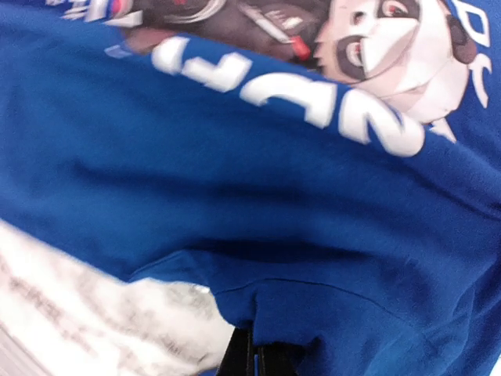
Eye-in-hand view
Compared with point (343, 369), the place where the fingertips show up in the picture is higher.
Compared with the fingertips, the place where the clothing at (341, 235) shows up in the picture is higher.
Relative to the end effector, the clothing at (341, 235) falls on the right.
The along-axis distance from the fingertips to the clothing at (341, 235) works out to 0.9 inches.
